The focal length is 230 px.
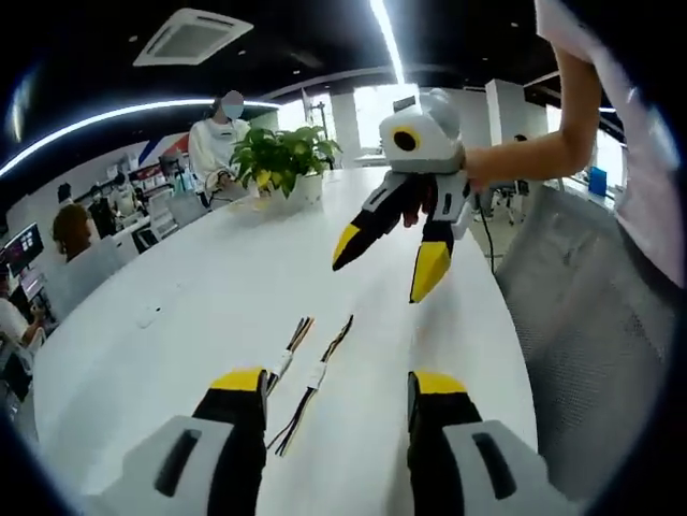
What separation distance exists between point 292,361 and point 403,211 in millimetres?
203

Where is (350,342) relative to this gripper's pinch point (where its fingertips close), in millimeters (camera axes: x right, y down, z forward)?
(13, 35, 124)

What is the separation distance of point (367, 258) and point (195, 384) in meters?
0.34

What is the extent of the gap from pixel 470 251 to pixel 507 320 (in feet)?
0.64

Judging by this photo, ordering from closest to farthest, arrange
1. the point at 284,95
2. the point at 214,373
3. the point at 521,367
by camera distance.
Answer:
the point at 521,367, the point at 214,373, the point at 284,95

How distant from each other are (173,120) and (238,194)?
4849 millimetres

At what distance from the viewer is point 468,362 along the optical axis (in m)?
0.19

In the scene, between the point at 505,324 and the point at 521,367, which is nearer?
the point at 521,367

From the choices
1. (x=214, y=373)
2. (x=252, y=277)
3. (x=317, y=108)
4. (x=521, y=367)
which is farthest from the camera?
(x=317, y=108)

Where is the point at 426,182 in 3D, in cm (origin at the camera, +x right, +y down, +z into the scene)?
(9.1, -9.0, 21.7)

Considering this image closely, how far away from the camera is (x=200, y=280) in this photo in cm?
42.4

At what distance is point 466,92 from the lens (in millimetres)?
3404

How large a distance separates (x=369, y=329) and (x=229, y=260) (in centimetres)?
38.6

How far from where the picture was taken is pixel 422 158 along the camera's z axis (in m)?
0.19

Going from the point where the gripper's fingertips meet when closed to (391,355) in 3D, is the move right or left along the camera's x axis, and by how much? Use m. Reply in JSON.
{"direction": "right", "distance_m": 0.055}

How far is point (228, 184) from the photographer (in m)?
1.22

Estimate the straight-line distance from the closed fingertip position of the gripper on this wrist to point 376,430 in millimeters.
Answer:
97

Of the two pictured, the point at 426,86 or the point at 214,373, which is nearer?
the point at 214,373

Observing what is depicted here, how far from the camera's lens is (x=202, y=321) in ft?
0.99

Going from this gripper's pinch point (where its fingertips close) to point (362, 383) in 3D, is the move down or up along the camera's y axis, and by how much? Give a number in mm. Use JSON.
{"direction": "down", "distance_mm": 62}

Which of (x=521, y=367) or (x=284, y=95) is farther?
(x=284, y=95)

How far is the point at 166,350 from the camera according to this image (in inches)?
9.66

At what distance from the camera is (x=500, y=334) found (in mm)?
213

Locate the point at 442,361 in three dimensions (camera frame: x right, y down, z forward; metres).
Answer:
(0.105, 0.098, 0.204)

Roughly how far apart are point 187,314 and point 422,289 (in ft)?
1.21

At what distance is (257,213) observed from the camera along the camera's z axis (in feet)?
2.75

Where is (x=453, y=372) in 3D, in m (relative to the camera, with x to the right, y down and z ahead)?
(0.112, 0.105, 0.189)
